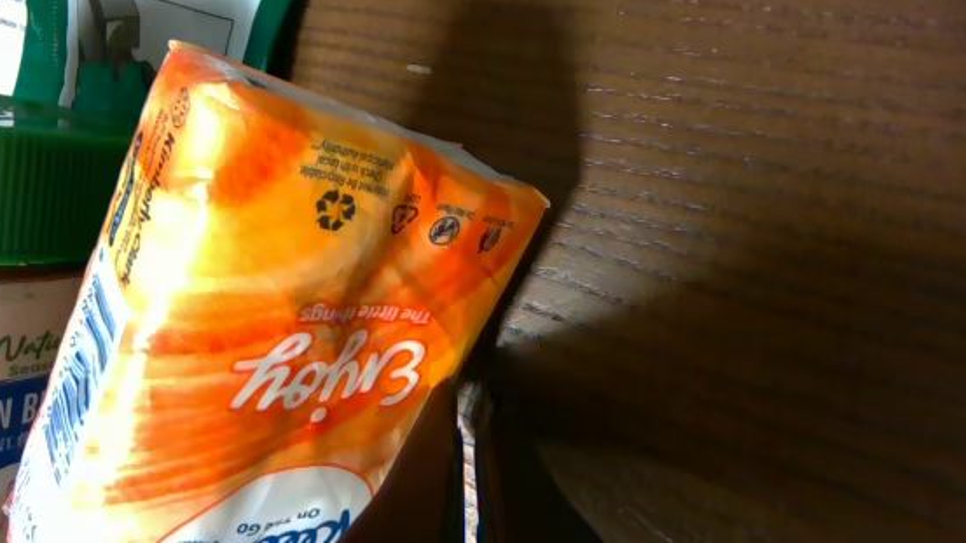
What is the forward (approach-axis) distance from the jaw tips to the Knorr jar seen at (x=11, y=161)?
approximately 10 mm
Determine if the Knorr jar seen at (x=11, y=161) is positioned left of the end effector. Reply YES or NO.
YES
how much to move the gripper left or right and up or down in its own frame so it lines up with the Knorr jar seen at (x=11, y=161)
68 mm to the left / 44 mm up
